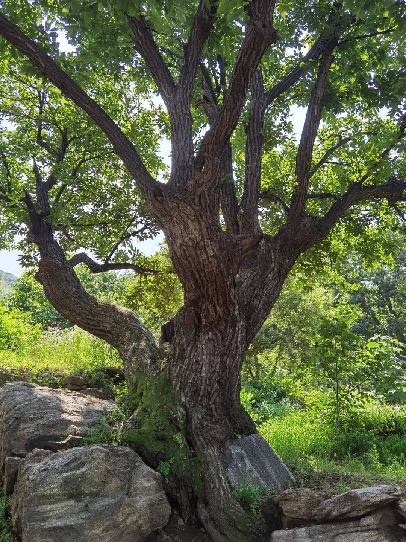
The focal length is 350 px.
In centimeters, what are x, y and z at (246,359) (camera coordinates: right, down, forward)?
(147, 301, 1187)

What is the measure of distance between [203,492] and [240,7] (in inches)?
173

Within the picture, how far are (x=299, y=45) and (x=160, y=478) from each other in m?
6.56

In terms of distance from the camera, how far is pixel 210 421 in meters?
3.51

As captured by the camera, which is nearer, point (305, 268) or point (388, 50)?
point (388, 50)

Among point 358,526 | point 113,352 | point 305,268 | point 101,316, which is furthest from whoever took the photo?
point 113,352

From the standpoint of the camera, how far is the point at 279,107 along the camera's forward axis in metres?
6.70

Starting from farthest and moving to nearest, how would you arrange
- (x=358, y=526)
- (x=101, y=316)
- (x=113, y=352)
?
(x=113, y=352) → (x=101, y=316) → (x=358, y=526)

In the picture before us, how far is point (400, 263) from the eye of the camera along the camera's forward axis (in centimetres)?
2569

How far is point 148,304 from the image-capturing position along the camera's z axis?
28.4 feet

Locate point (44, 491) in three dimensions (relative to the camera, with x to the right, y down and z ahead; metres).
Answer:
(-1.17, 1.63, 2.59)

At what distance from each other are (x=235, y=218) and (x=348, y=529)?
14.1ft

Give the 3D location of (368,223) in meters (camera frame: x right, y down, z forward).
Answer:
(3.41, -0.98, 7.18)

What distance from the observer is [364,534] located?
7.22 feet

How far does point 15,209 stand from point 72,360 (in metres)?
3.75

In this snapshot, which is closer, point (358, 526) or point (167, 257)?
point (358, 526)

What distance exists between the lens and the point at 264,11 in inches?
124

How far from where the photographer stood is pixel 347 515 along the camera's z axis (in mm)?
2318

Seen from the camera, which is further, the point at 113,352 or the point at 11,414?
the point at 113,352

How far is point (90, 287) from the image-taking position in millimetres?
25312

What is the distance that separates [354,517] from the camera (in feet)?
7.58

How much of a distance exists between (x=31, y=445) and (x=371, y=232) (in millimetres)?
7618

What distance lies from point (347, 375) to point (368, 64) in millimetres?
4497
